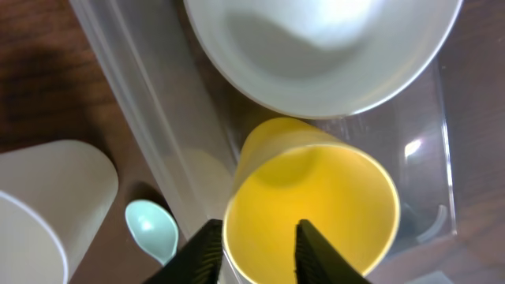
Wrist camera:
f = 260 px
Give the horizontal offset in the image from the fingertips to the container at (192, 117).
That's 4.3 cm to the left.
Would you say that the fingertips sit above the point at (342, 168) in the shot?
No.
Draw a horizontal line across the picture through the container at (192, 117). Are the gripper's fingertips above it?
No.
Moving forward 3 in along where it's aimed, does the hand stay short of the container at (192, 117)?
yes
